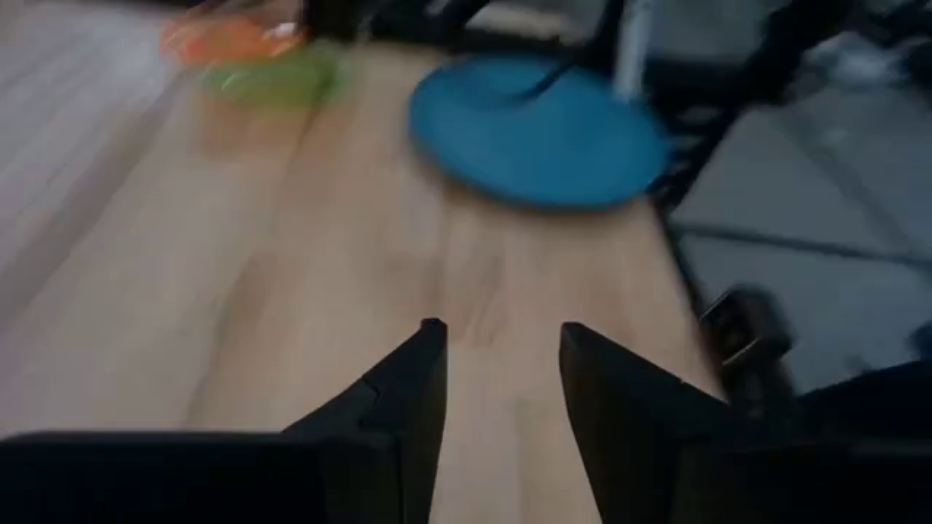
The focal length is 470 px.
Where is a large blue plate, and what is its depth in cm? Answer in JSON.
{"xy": [538, 130], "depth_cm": 50.1}
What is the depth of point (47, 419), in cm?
23.1
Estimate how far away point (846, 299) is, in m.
1.700
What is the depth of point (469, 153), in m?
0.448
